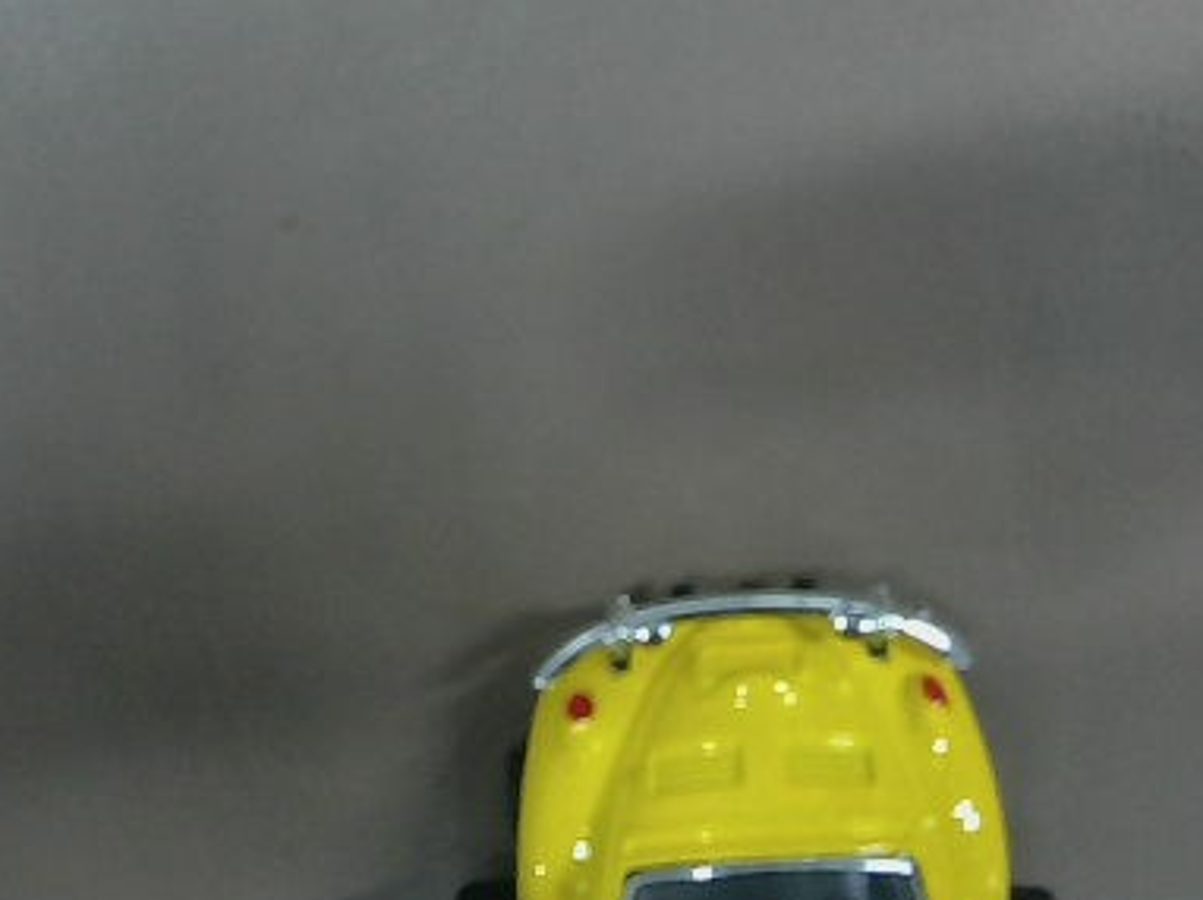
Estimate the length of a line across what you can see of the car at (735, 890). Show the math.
Actual size: about 4.6 cm
Opposite edges: (518, 890), (1009, 890)
Apparent size = 1009 - 518 = 491 px
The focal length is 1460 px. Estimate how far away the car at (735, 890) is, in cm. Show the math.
Distance = focal length * actual size / apparent size = 1460 * 4.6 / 491 = 13.7 cm
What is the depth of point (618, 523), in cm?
14.9
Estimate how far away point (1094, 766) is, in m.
0.16
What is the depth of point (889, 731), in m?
0.14
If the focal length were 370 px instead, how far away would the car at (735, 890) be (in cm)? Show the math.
Distance = focal length * actual size / apparent size = 370 * 4.6 / 491 = 3.5 cm
